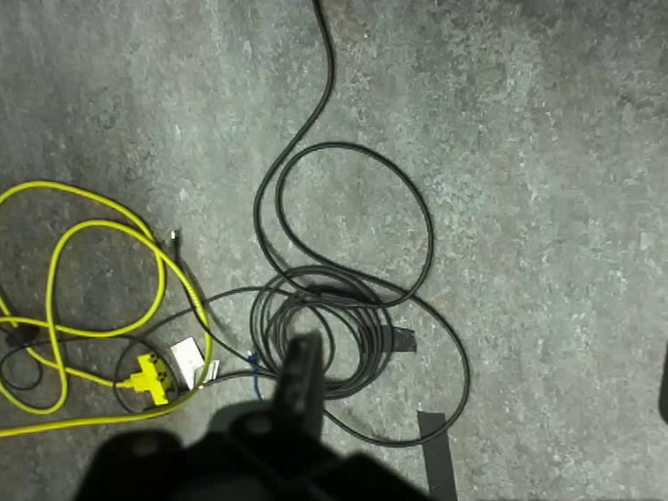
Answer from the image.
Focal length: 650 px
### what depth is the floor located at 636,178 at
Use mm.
It's roughly 882 mm from the lens.

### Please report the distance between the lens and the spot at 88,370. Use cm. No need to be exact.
138 cm, roughly.

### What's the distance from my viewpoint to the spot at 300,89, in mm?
Close to 1058 mm.

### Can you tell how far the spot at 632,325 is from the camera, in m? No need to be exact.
Around 0.92 m.

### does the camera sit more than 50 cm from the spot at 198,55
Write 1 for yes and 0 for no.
1

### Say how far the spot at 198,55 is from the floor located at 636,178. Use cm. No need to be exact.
About 72 cm, straight-line.

